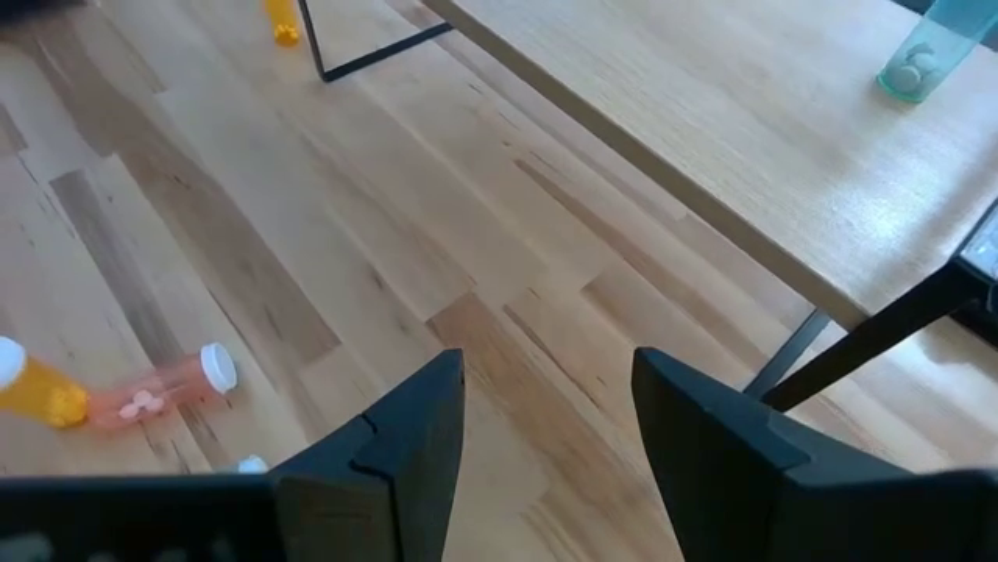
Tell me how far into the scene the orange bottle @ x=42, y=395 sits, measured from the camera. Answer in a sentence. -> Relative to the camera, the orange bottle @ x=42, y=395 sits at a depth of 237 mm.
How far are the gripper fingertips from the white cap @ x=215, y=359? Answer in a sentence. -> Measured at the fingertips, my distance to the white cap @ x=215, y=359 is 223 mm.
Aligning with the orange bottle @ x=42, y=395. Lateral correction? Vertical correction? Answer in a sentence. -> In the plane perpendicular to the gripper's axis, the tool must move to align with the orange bottle @ x=42, y=395 by 233 mm left and 78 mm down.
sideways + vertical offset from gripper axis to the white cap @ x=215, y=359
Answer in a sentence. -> Aligning the claw with the white cap @ x=215, y=359 in gripper coordinates takes 163 mm left and 73 mm down.
